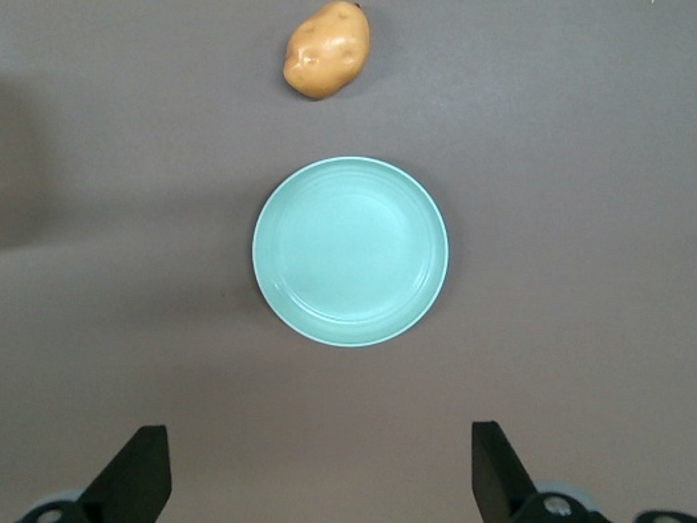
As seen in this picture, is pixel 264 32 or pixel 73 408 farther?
pixel 73 408

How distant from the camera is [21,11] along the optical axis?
48.2 centimetres

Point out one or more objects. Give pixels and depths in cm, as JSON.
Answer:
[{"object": "plate", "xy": [352, 252], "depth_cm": 53.1}]

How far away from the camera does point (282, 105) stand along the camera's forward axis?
0.50 m

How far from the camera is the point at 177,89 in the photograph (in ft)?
1.64

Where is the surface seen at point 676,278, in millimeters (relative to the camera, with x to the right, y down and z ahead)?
(357, 18, 547)

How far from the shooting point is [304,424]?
1.927 ft

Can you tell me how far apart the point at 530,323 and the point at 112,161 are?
47.2 cm

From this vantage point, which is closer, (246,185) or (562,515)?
(562,515)

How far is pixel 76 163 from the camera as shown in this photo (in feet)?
1.70

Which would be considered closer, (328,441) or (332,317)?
(332,317)

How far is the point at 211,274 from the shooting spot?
0.55 meters

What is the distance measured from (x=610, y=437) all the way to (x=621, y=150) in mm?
329

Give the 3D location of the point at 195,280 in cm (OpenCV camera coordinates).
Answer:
(-16.2, 2.0, 54.7)

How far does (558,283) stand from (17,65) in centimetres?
59.2

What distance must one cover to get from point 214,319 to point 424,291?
8.93 inches

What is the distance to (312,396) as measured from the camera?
0.58 meters

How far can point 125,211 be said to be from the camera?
0.53 metres
